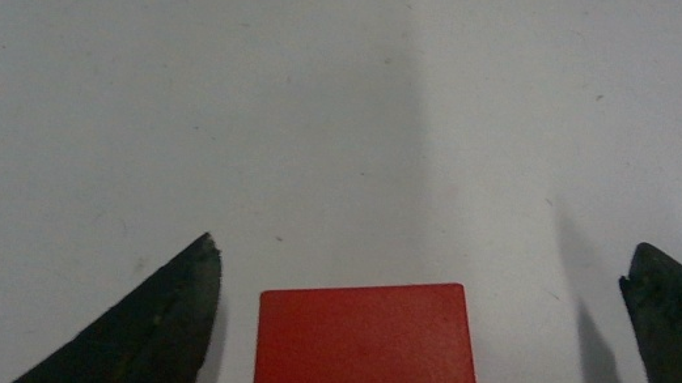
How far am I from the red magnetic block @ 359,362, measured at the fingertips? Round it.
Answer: 3 cm
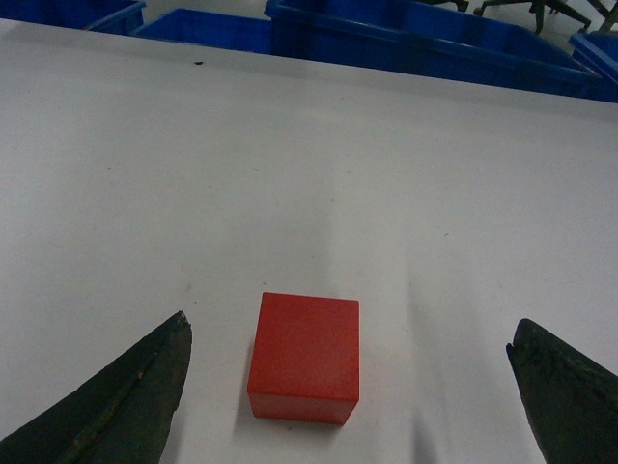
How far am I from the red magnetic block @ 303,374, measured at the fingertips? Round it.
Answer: 3 cm
